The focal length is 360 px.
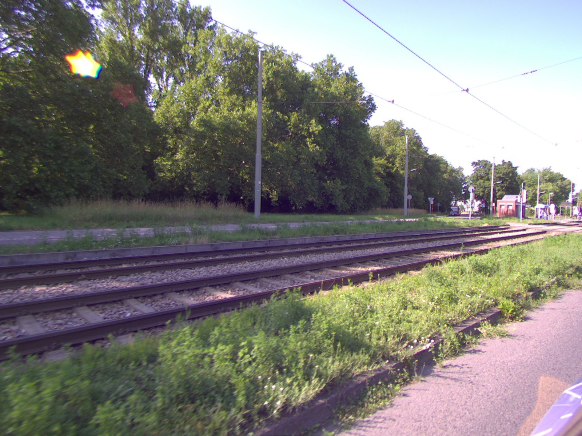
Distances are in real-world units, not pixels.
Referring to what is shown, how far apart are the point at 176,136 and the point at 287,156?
13.2m

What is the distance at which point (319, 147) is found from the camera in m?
42.0

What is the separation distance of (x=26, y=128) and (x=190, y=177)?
64.6ft

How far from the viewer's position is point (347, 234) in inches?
638

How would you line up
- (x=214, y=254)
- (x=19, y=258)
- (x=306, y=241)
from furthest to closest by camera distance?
(x=306, y=241)
(x=214, y=254)
(x=19, y=258)

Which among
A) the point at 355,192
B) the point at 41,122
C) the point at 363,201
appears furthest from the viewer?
the point at 363,201

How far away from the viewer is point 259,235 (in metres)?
12.8

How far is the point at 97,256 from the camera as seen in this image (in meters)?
8.56

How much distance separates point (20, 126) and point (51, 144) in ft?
7.18

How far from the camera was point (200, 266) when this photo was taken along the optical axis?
792 cm

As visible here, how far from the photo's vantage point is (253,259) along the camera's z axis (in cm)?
904

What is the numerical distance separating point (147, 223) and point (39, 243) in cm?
689

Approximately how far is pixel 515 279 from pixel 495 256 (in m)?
1.20

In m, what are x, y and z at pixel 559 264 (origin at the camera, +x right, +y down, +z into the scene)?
(6.16, 1.03, 8.37)

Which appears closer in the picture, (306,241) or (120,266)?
(120,266)

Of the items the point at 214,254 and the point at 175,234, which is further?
the point at 175,234

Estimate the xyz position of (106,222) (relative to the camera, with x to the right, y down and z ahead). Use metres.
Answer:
(-7.48, 0.17, 14.54)

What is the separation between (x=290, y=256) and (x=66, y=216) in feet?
36.7

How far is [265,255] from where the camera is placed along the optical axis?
366 inches

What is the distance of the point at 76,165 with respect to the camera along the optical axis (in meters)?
21.2

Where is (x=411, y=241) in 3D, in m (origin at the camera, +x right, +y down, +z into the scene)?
(4.98, 0.92, 15.00)

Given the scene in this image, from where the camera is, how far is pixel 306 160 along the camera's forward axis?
39646 mm

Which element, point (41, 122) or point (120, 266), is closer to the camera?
point (120, 266)
